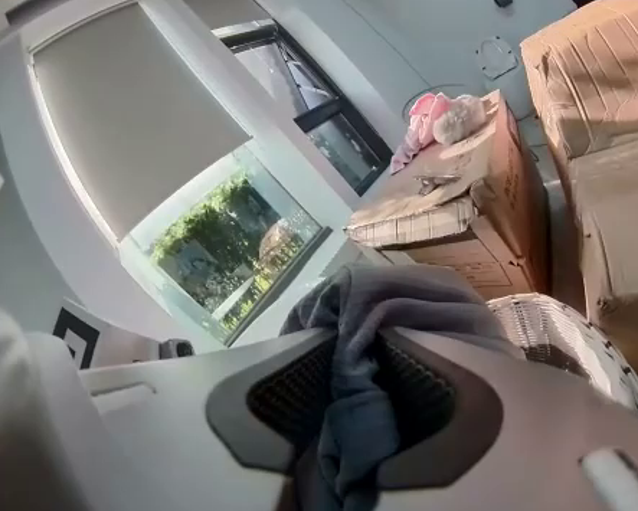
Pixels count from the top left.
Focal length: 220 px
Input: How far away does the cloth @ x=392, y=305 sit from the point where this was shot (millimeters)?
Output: The camera is 103 millimeters from the cloth @ x=392, y=305.
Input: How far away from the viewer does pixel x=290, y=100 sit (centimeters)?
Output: Its depth is about 146.5 centimeters.
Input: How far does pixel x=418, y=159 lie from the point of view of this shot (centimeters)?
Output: Looks like 68.3 centimeters.
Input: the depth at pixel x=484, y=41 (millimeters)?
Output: I'd estimate 1088 millimeters.
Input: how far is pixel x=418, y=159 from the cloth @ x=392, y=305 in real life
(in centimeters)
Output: ~75.9 centimeters
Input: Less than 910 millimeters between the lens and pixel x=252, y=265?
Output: No.
